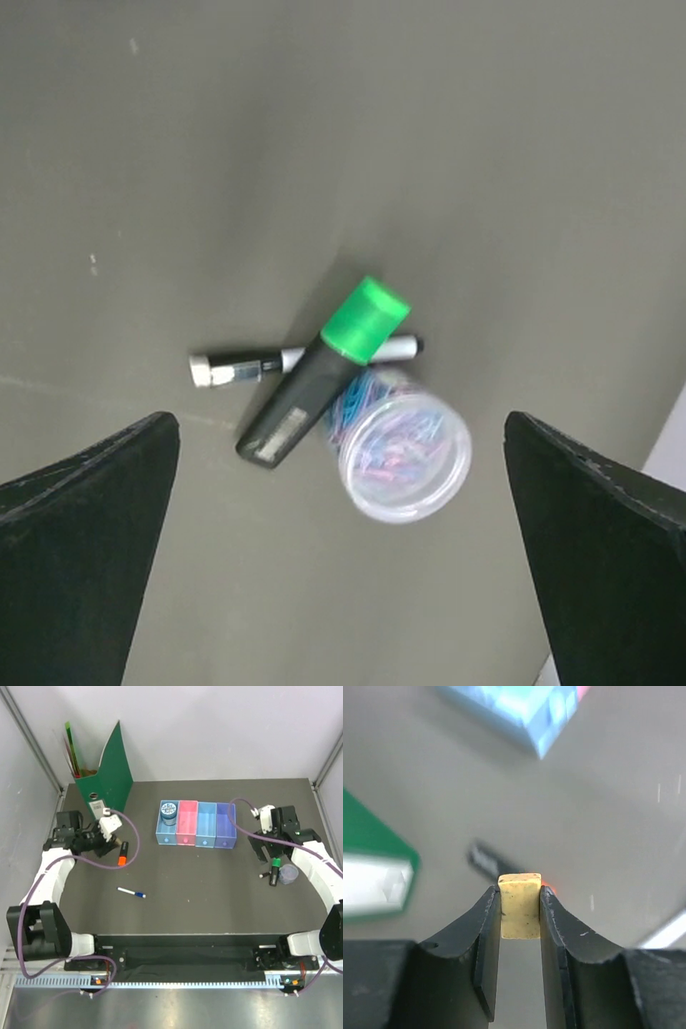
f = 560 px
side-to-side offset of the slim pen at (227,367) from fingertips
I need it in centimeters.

Left: 5.3 cm.

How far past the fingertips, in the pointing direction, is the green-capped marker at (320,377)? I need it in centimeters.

6.9 cm.

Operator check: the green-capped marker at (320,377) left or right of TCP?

Left.

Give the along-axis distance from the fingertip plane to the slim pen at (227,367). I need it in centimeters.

7.5 cm.

